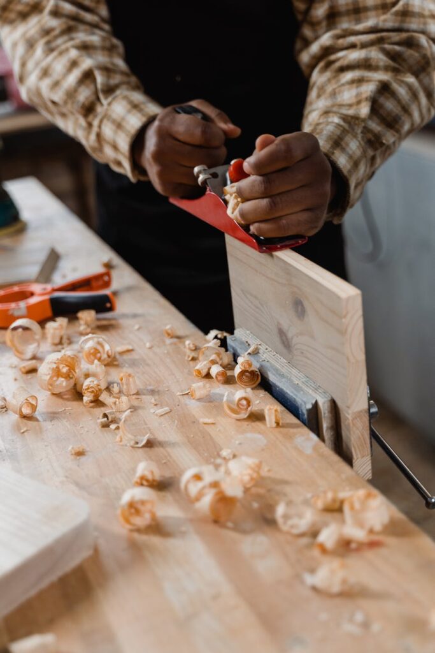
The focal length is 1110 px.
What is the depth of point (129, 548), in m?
0.849
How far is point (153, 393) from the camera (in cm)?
103.3
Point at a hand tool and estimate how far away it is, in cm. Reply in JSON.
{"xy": [219, 208], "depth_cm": 110.9}
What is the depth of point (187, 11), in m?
1.321
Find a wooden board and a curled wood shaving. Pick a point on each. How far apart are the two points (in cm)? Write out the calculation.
Wooden board: pixel (307, 332), depth ≈ 95.6 cm
Curled wood shaving: pixel (338, 537), depth ≈ 83.6 cm
Gap across the image ≈ 15.4 cm
Depth gap = 95.6 − 83.6 = 12.0 cm
Straight-line distance = √(gap across the image² + depth gap²) = √(15.4² + 12.0²) = 19.5 cm
